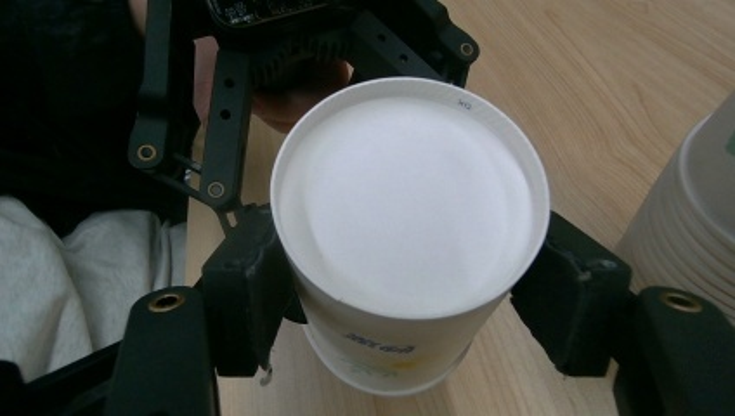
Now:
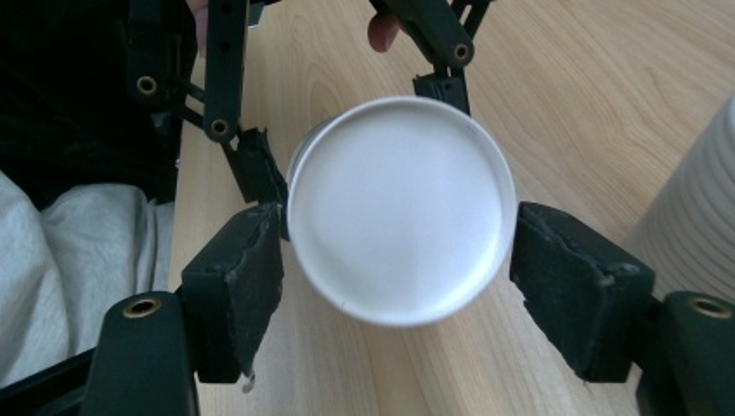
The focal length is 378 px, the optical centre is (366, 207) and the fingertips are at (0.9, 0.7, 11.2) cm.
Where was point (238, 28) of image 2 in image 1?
[240, 99]
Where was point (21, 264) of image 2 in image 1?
[44, 295]
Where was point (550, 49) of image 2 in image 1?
[540, 66]
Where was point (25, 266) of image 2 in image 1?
[48, 297]
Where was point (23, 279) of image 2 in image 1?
[46, 311]
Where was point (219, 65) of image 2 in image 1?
[219, 131]
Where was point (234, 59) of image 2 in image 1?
[235, 127]
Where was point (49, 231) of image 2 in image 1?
[70, 260]
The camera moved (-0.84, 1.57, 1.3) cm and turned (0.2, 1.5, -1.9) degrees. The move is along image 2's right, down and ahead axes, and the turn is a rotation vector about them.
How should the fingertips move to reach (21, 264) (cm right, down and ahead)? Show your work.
Match in image 1: (44, 295)
Lens distortion: small
Without the rotation = (44, 295) rotated by (-0.2, -1.5, 1.9) degrees = (23, 287)
Parallax in y = 287 − 264 = 23 px
Pixels from centre = 287 − 207 = 80 px
Depth = (focal length × move down − pixels from centre × move ahead) / parallax = (378 × 1.57 − 80 × 1.3) / 23 = (593.46 − 104) / 23 = 489.46 / 23 = 21.3 cm
Right of the camera ≈ -19.6 cm
Down from the camera ≈ 3.2 cm
Offset = (right, down, depth) − fingertips = (-19.6, 3.2, 21.3) − (0.9, 0.7, 11.2) = (-20.5, 2.5, 10.1) cm
If I closed now, would that point be between the fingertips? no
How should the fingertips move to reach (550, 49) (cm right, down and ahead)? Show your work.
Match in image 1: (540, 66)
Lens distortion: small
Without the rotation = (540, 66) rotated by (-0.2, -1.5, 1.9) degrees = (532, 75)
Parallax in y = 75 − 49 = 26 px
Pixels from centre = 75 − 207 = -132 px
Depth = (focal length × move down − pixels from centre × move ahead) / parallax = (378 × 1.57 − (-132) × 1.3) / 26 = (593.46 − (-171.6)) / 26 = 765.06 / 26 = 29.4 cm
Right of the camera = (x − centre x) × depth / focal length = (550 − 366) × 29.4 / 378 = 14.3 cm
Down from the camera = (y − centre y) × depth / focal length = (49 − 207) × 29.4 / 378 = -12.3 cm
Offset = (right, down, depth) − fingertips = (14.3, -12.3, 29.4) − (0.9, 0.7, 11.2) = (13.4, -13.0, 18.2) cm
If I closed now, would that point be between the fingertips? no
